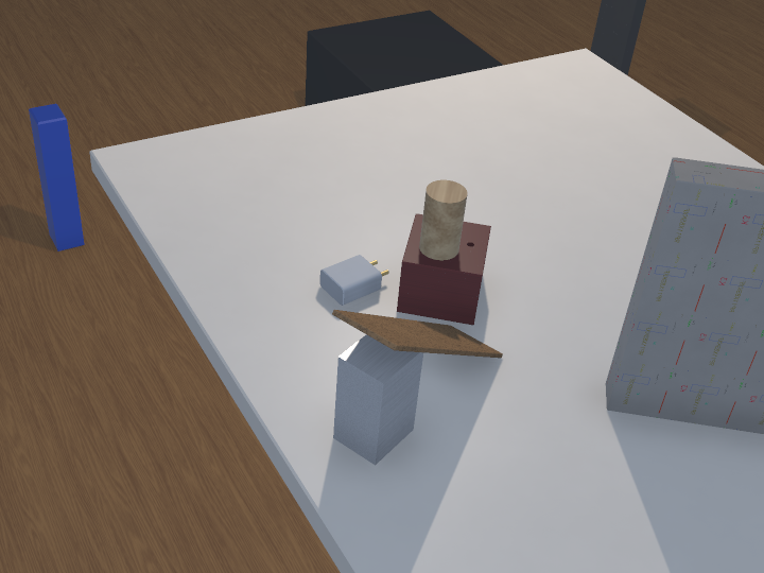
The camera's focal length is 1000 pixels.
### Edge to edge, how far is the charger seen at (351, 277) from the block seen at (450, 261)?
0.6 in

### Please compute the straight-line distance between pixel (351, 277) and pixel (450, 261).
4.0 in

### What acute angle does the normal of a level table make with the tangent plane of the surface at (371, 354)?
90°

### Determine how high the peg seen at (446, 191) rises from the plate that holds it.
2.6 in

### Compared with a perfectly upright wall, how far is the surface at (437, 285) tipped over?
0°

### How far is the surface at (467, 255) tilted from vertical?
90°

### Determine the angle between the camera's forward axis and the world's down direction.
51°

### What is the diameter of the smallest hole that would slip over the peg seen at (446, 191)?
1.5 in

